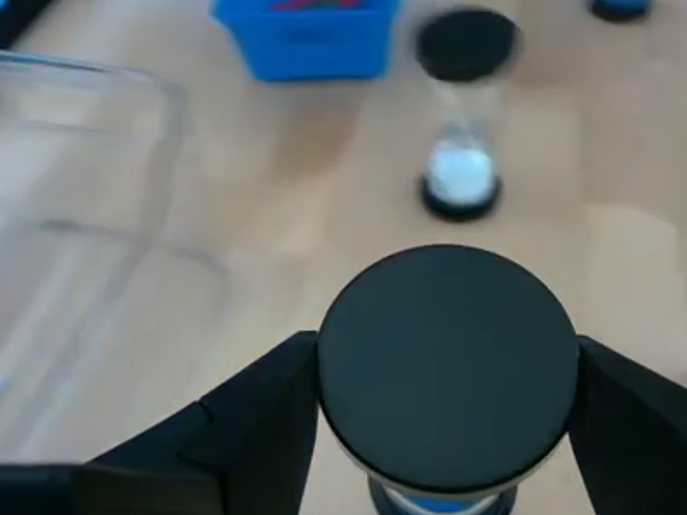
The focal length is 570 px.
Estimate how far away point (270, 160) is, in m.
0.35
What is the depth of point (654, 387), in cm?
8.1
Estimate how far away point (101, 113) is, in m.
0.38
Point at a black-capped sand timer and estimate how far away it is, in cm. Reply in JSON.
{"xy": [449, 378], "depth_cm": 9.4}
